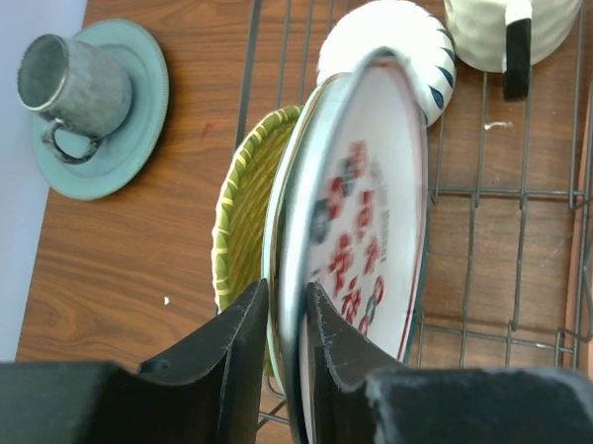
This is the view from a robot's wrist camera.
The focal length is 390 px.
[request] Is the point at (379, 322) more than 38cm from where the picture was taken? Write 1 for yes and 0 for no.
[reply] 0
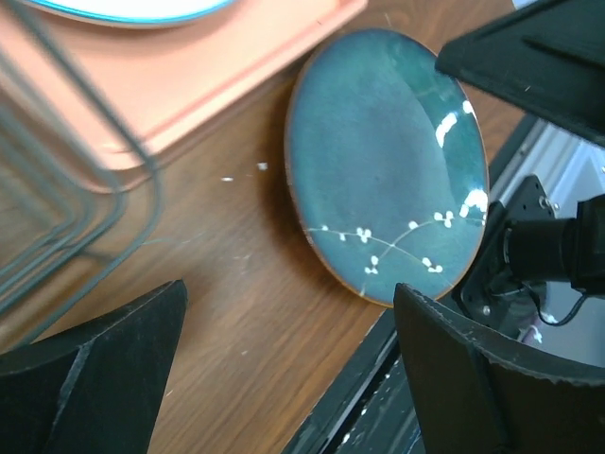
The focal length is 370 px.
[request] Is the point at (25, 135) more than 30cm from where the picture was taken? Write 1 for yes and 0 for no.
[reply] 0
